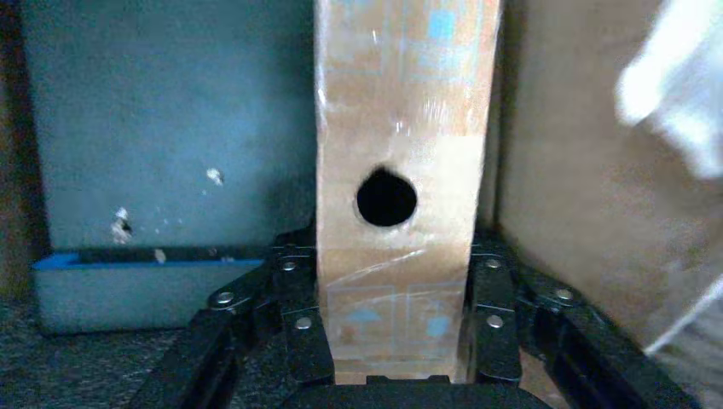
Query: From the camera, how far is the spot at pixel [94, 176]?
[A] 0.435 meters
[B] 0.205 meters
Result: B
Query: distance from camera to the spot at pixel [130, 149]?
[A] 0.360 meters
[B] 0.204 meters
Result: B
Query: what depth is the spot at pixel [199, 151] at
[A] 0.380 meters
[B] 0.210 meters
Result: B
